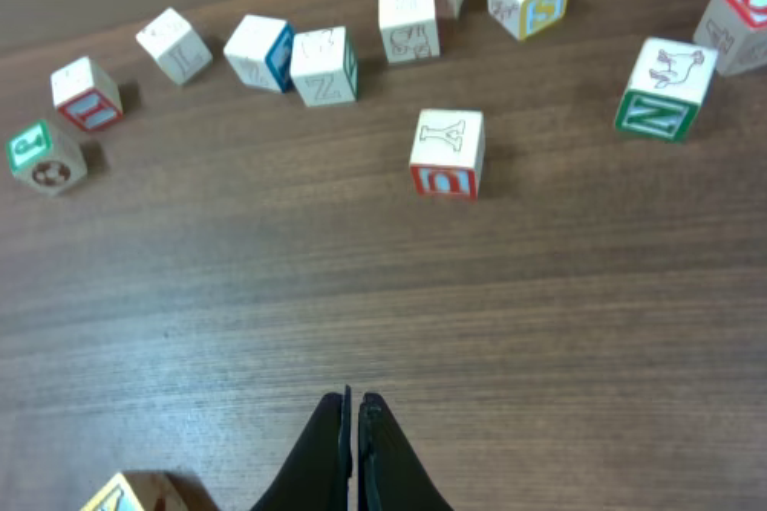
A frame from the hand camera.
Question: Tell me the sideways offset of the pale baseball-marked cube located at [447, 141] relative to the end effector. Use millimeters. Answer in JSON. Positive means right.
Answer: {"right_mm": 42}

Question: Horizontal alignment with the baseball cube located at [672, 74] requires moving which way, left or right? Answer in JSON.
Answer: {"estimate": "right"}

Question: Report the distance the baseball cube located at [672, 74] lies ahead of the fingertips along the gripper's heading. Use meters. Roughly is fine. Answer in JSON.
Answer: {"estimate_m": 0.15}

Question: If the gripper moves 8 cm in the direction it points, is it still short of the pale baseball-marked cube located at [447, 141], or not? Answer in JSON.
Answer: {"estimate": true}

